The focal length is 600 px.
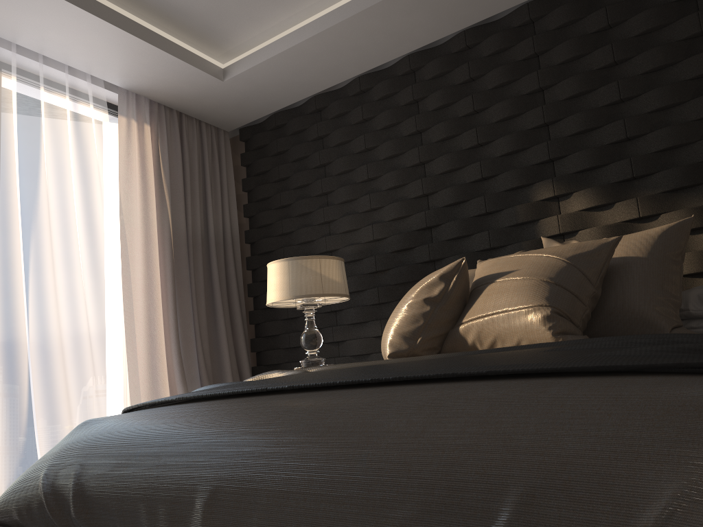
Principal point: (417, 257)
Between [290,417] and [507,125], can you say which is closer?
[290,417]

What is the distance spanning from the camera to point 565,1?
126 inches

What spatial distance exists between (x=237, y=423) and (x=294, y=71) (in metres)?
3.01

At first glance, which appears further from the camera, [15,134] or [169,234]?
[169,234]

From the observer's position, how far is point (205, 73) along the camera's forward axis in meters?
3.74

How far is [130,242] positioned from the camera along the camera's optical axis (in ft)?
12.1

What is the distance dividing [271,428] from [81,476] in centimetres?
59

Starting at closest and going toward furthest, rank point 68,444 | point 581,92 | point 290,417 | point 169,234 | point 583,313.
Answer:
point 290,417 < point 68,444 < point 583,313 < point 581,92 < point 169,234

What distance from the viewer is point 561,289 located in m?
2.05

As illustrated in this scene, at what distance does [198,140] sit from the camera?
4389 millimetres

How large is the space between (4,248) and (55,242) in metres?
0.29

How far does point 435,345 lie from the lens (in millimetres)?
2214

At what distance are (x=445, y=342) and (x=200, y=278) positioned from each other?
2.48 meters

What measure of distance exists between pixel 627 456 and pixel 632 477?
0.10ft

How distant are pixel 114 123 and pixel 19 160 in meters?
1.08

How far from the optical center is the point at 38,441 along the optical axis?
2995mm

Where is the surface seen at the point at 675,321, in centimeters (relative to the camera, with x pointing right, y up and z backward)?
(90, -22, -212)

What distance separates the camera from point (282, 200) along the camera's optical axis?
427 centimetres

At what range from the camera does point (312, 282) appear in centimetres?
320

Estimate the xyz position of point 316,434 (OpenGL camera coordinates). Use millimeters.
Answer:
(-185, -321, -1096)

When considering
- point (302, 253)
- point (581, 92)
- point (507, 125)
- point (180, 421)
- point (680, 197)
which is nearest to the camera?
point (180, 421)

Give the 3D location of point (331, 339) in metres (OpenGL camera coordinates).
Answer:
(-0.56, -0.53, -3.90)

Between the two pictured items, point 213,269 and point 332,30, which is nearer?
point 332,30
